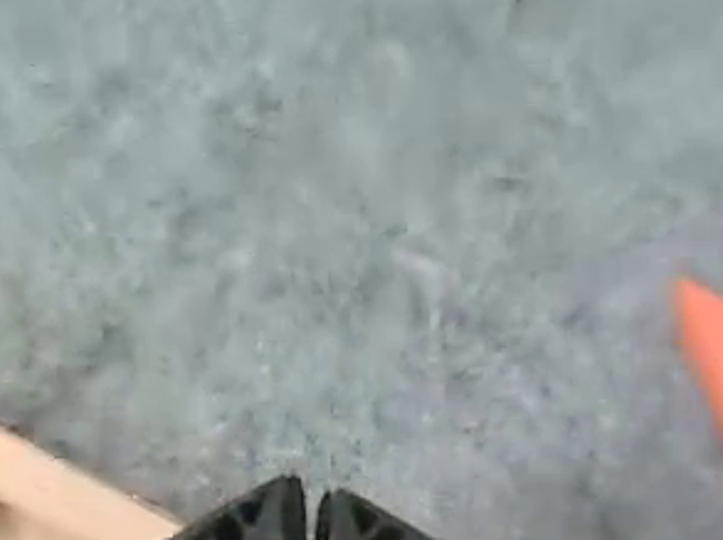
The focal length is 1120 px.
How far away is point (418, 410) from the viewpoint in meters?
0.206

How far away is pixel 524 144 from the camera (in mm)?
226

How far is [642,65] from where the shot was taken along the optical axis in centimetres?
23.4

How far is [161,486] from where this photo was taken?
0.648 ft

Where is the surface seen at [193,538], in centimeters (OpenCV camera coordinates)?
(-1.7, 2.7, 11.1)

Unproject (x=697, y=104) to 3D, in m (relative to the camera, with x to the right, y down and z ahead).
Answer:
(0.069, -0.034, 0.232)

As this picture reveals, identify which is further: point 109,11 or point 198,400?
point 109,11

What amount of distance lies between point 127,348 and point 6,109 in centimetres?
5.4

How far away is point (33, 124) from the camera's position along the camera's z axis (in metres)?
0.218

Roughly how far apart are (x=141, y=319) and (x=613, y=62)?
0.109 meters

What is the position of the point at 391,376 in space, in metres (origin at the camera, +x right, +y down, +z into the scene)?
(0.006, 0.020, 0.208)

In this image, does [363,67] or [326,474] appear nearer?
[326,474]

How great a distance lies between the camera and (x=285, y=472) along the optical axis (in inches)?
7.89

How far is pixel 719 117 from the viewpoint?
23.1 centimetres

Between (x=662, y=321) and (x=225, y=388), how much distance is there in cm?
8.4

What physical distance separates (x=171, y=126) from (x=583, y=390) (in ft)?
0.309

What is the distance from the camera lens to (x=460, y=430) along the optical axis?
0.674 ft

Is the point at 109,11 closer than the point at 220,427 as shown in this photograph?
No

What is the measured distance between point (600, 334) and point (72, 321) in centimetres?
9.9

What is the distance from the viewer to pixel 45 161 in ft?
0.707

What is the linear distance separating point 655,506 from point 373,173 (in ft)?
0.271
